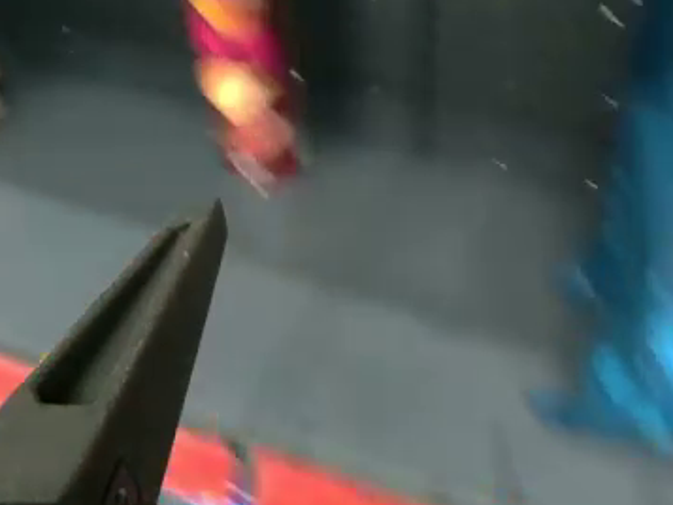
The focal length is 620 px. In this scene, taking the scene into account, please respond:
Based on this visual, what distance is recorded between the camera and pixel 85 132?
579mm

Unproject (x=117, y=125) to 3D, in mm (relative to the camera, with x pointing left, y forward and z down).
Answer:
(196, 585, -116)

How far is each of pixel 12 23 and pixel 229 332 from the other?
1.470 feet

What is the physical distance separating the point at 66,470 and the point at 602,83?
46.0cm

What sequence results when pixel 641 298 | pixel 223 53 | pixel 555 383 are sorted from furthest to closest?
1. pixel 223 53
2. pixel 555 383
3. pixel 641 298

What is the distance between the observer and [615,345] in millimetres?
296

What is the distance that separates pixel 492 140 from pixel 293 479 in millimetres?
321

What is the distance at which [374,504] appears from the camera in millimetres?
317

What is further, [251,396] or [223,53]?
[223,53]

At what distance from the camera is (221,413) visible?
13.98 inches

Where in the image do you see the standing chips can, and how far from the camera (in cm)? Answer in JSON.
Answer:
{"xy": [238, 53], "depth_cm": 44.8}

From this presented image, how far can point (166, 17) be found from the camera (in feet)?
1.843

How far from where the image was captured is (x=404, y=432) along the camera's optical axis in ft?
1.101

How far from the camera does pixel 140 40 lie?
59.1 centimetres

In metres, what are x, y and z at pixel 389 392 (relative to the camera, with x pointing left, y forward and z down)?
(-0.031, 0.355, 0.081)

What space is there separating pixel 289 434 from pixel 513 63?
1.035 ft

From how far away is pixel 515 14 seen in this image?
43.3cm

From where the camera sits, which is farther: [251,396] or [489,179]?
[489,179]
